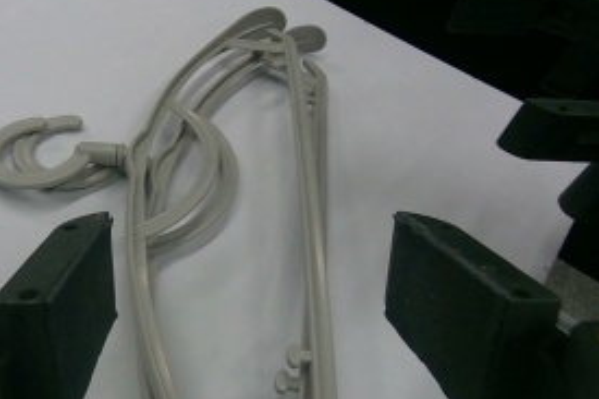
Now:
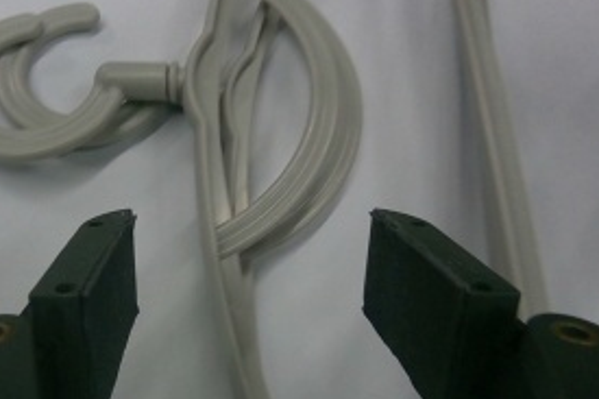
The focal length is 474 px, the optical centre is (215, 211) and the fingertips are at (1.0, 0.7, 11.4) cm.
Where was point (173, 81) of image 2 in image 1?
[120, 153]
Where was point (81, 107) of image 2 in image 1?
[64, 164]
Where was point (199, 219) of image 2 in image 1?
[126, 230]
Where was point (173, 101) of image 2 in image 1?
[119, 166]
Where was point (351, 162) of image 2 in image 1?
[229, 211]
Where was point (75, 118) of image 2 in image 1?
[59, 169]
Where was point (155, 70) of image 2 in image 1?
[110, 147]
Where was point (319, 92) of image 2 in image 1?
[205, 162]
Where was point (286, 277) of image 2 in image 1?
[178, 268]
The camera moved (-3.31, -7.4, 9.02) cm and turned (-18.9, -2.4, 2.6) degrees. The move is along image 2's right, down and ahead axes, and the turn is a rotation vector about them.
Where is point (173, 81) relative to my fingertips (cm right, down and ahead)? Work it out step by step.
Match in image 1: (120, 153)
Lens distortion: small
Without the rotation = (120, 153) rotated by (18.9, 2.4, -2.6) degrees = (126, -13)
Shift in y = -13 − 81 = -94 px
Pixels from centre = -13 − 211 = -224 px
Depth = (focal length × move down − pixels from centre × move ahead) / shift = (474 × (-7.4) − (-224) × 9.02) / (-94) = (-3507.6 − (-2020.48)) / (-94) = -1487.12 / (-94) = 15.8 cm
Right of the camera = (x − centre x) × depth / focal length = (173 − 215) × 15.8 / 474 = -1.4 cm
Down from the camera = (y − centre y) × depth / focal length = (81 − 211) × 15.8 / 474 = -4.3 cm
Offset = (right, down, depth) − fingertips = (-1.4, -4.3, 15.8) − (1.0, 0.7, 11.4) = (-2.4, -5.0, 4.4) cm
Between the fingers? no
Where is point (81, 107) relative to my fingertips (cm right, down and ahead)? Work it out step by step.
Match in image 1: (64, 164)
Lens distortion: small
Without the rotation = (64, 164) rotated by (18.9, 2.4, -2.6) degrees = (67, 4)
Shift in y = 4 − 107 = -103 px
Pixels from centre = 4 − 211 = -207 px
Depth = (focal length × move down − pixels from centre × move ahead) / shift = (474 × (-7.4) − (-207) × 9.02) / (-103) = (-3507.6 − (-1867.14)) / (-103) = -1640.46 / (-103) = 15.9 cm
Right of the camera = (x − centre x) × depth / focal length = (81 − 215) × 15.9 / 474 = -4.5 cm
Down from the camera = (y − centre y) × depth / focal length = (107 − 211) × 15.9 / 474 = -3.5 cm
Offset = (right, down, depth) − fingertips = (-4.5, -3.5, 15.9) − (1.0, 0.7, 11.4) = (-5.5, -4.2, 4.5) cm
Between the fingers? no
